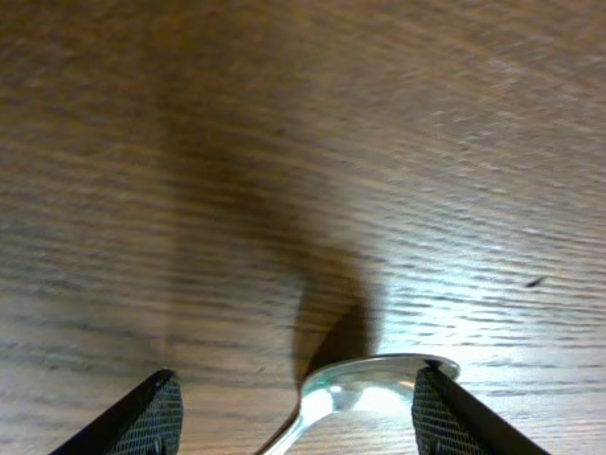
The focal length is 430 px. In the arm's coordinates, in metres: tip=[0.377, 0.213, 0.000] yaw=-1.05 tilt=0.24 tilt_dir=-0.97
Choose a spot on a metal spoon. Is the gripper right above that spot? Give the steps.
Metal spoon: pixel (361, 384)
Where the gripper would land: (286, 359)
Offset right in the picture ≈ 0.021 m
Offset up in the picture ≈ -0.012 m
Picture right, in the arm's axes = (cos(yaw), sin(yaw)) = (cos(-1.05), sin(-1.05)) = (0.498, -0.867)
Picture up, in the arm's axes = (-sin(yaw), cos(yaw)) = (0.867, 0.498)
Move = offset right * picture right + offset up * picture up = 0.021 * (0.498, -0.867) + (-0.012) * (0.867, 0.498) = (0.000, -0.024) m
Goal = tip + move = (0.377, 0.213) + (0.000, -0.024) = (0.377, 0.189) m
Distance to move = sqrt(0.000^2 + (-0.024)^2) = 0.024 m
Lined up (within 0.02 m)? 0.024 >= 0.02, so no
